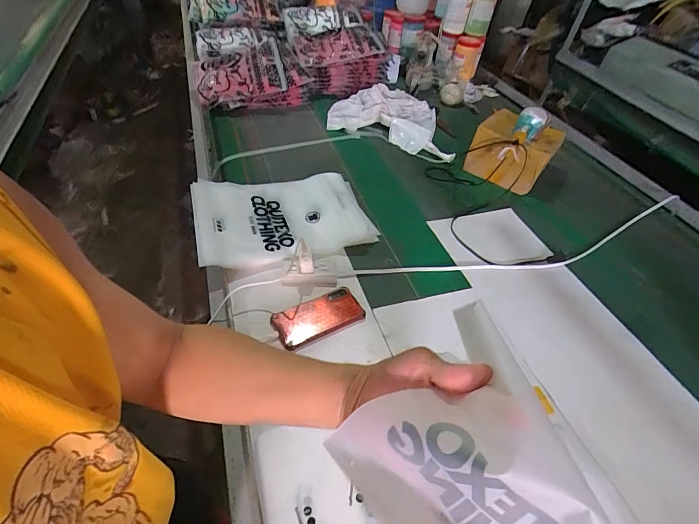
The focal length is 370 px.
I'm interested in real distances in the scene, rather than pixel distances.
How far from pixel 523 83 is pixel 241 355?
8.882 ft

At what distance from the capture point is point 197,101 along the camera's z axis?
123.0 cm

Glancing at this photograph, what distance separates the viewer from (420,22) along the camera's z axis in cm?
167.6

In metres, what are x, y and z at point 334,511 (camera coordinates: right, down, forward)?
(-0.019, 0.322, 0.482)

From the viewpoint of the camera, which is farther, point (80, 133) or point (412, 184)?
point (80, 133)

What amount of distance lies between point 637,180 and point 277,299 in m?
1.300

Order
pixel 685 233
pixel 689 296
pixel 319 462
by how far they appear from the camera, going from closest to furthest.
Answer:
pixel 319 462 → pixel 689 296 → pixel 685 233

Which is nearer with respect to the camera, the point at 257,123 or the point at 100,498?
the point at 100,498

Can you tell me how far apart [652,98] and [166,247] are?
2.393m

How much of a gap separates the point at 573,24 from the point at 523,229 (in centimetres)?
180.5

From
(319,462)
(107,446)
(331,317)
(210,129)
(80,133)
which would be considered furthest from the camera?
(80,133)

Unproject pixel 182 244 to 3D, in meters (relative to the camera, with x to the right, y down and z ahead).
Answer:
(-0.900, -0.097, 2.017)

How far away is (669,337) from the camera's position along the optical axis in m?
0.810

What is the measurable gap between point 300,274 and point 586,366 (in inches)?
22.78

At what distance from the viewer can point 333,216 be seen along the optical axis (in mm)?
896

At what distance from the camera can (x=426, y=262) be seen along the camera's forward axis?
2.722 feet

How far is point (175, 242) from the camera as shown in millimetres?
1997

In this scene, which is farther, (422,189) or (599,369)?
(422,189)

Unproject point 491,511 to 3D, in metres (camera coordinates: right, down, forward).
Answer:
(0.091, 0.161, 0.240)

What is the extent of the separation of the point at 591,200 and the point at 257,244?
0.914 meters

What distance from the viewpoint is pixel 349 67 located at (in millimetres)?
1355

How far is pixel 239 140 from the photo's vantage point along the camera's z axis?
1129 mm

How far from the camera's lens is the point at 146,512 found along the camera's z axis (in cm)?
33.8
